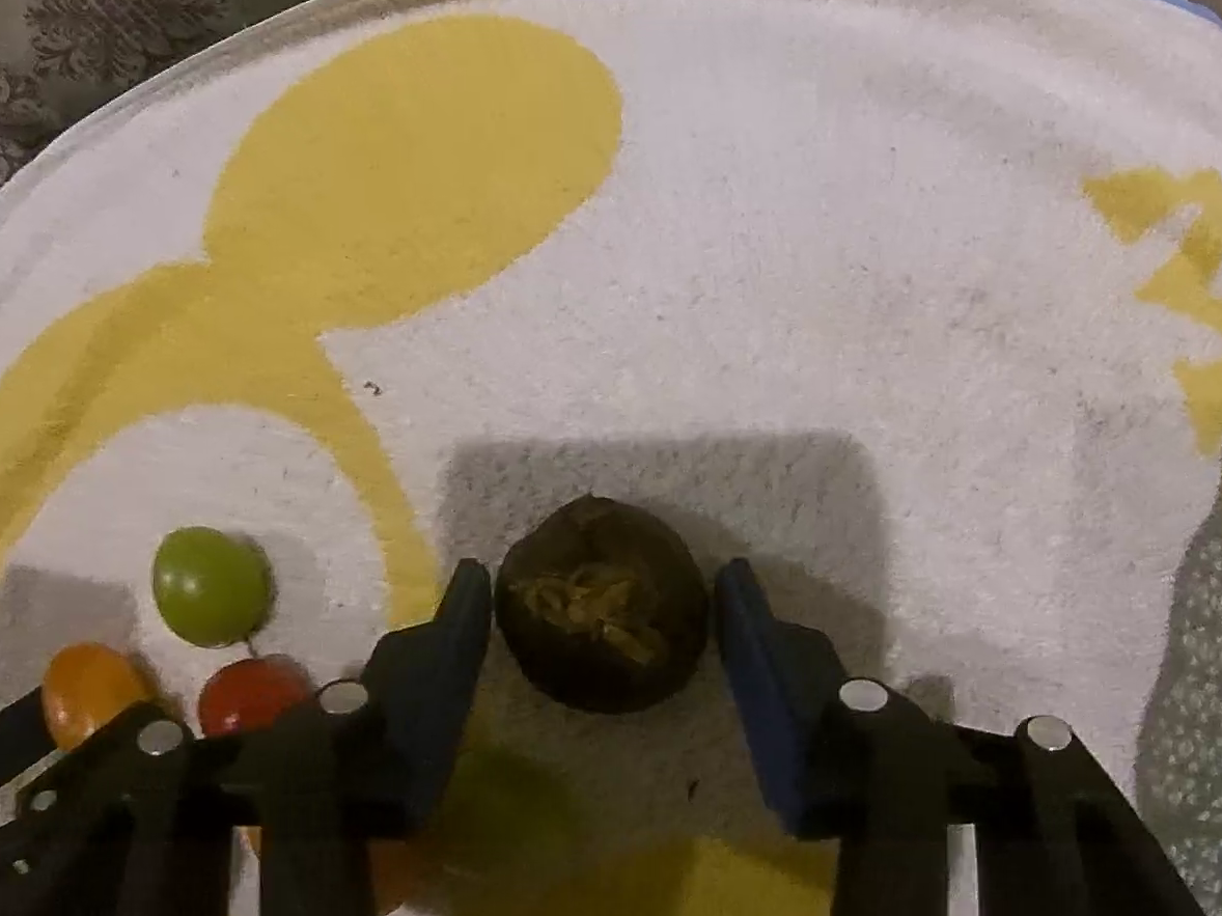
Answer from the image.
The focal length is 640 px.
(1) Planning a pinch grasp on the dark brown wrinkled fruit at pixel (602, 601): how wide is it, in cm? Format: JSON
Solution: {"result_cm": 3.7}
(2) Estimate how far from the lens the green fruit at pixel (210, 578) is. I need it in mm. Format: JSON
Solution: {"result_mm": 123}
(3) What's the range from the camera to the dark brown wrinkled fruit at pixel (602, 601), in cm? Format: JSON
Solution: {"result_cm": 10.6}
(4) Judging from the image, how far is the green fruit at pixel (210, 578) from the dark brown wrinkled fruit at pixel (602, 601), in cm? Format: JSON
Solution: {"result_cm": 9.1}
